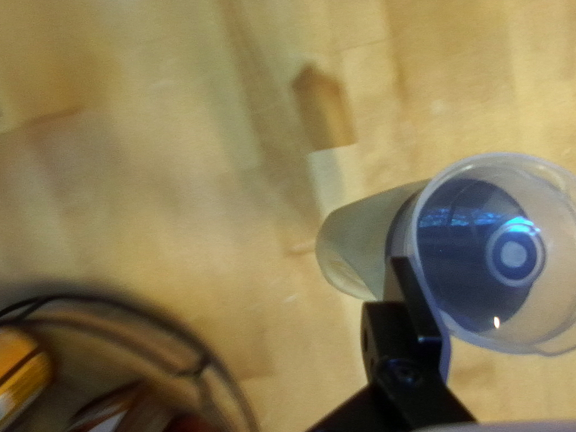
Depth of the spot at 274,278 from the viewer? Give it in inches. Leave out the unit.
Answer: 14.4
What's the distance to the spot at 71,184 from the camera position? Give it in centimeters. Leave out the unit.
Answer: 36.9
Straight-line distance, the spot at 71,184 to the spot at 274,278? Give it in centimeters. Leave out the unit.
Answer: 14.1
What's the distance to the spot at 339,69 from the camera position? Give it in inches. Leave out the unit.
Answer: 12.5
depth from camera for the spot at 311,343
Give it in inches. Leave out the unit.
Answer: 14.9
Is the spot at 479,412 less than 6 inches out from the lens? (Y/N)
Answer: N
